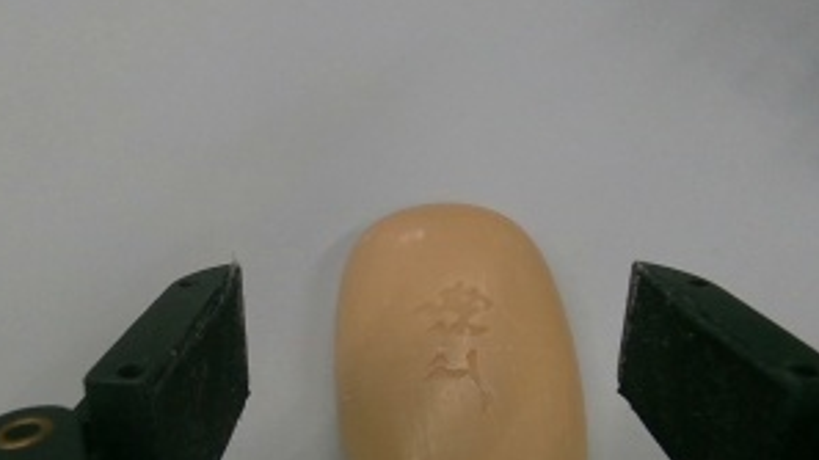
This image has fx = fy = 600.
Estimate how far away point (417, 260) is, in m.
0.15
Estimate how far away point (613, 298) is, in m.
0.17
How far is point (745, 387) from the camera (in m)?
0.07
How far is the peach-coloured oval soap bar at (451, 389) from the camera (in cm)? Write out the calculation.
Actual span ≈ 5.8 cm
Opposite edges: (336, 402), (580, 375)
Apparent span = √((580 - 336)² + (402 - 375)²) = 245 px
Distance = focal length · actual span / apparent span = 600 · 5.8 / 245 = 14.2 cm
